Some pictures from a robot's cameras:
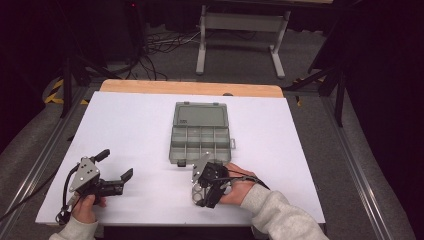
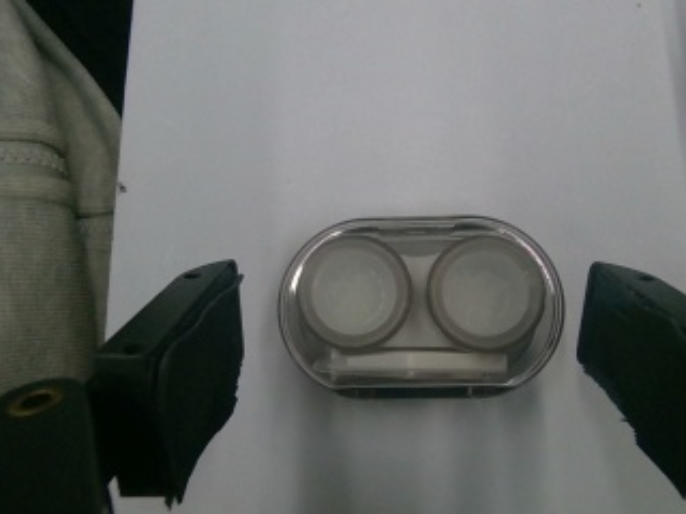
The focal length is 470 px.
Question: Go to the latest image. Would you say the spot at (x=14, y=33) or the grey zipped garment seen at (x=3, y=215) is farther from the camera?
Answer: the spot at (x=14, y=33)

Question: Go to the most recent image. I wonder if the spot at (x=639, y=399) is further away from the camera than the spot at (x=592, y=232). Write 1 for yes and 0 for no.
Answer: 0

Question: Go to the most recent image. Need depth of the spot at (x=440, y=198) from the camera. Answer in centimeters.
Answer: 12.5 cm

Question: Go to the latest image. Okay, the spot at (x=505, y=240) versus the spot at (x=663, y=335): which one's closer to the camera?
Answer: the spot at (x=663, y=335)

